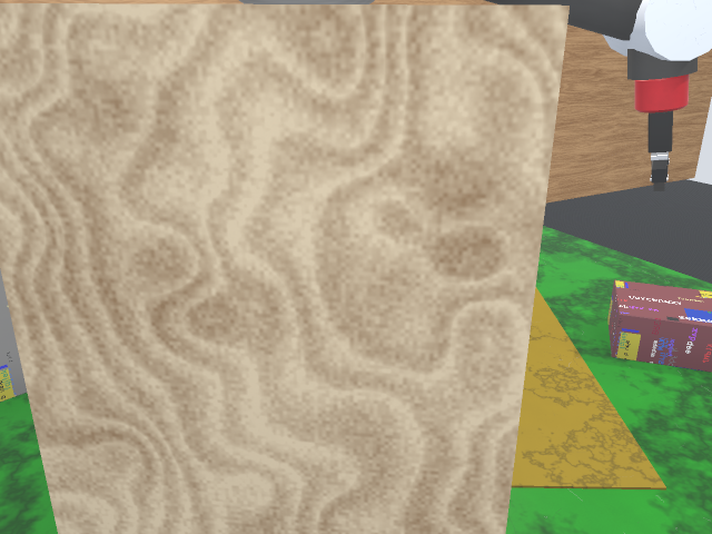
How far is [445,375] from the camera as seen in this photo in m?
0.242

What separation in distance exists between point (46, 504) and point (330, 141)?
0.327 metres

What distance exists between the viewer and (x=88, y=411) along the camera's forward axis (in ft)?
0.877

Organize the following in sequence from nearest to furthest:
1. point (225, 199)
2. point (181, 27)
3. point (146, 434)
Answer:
point (181, 27)
point (225, 199)
point (146, 434)

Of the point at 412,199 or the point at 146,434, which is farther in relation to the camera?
the point at 146,434

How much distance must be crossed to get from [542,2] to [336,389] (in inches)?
24.07

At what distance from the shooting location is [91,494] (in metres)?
0.285

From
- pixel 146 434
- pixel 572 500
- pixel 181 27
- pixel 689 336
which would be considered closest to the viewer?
pixel 181 27

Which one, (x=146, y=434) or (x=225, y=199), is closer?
(x=225, y=199)

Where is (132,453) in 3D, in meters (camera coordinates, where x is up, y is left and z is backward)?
(-0.082, 0.098, -0.273)

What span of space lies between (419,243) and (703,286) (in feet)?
2.112

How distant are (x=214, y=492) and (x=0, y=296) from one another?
30.4cm

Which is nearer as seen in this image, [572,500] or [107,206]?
[107,206]

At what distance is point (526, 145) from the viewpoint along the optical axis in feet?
0.678

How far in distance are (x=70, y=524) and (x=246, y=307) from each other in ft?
0.491

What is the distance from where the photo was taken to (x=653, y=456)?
444mm

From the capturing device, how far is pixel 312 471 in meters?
0.266

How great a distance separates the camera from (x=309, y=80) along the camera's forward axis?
0.679 ft

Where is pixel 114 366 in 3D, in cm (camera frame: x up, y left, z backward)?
(-4.1, 10.0, -25.7)

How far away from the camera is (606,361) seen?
57.0 cm

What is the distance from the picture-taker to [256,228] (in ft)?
0.749

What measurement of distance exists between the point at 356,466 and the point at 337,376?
44 millimetres

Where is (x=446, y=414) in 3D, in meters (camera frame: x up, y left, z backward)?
(-0.059, -0.036, -0.248)
